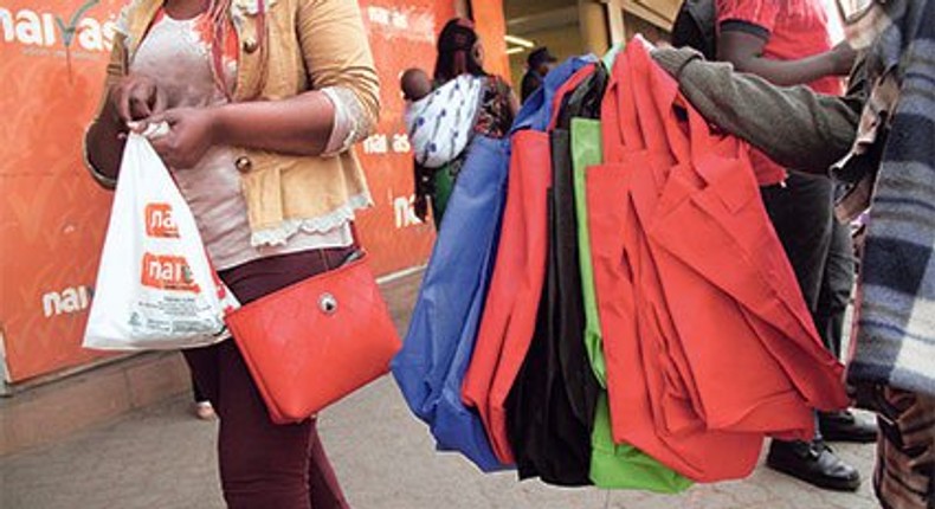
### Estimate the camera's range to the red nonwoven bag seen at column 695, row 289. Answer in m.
Roughly 1.783 m.

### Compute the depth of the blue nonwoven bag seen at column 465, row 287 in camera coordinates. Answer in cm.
Roughly 190.9 cm.

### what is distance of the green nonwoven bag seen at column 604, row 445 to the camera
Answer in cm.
It's about 182.4 cm away.

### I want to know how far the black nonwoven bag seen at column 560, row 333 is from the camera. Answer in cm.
Its depth is about 183.2 cm.

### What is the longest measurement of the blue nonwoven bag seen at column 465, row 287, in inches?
Approximately 23.5 in.

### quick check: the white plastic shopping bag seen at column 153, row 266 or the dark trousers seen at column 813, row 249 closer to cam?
It looks like the white plastic shopping bag is nearer.

